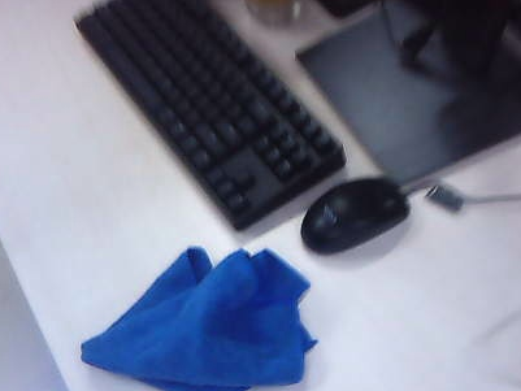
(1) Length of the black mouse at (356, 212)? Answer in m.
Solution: 0.109 m
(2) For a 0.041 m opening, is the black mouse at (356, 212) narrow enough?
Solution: no
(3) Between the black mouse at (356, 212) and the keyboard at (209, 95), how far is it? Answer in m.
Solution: 0.213 m
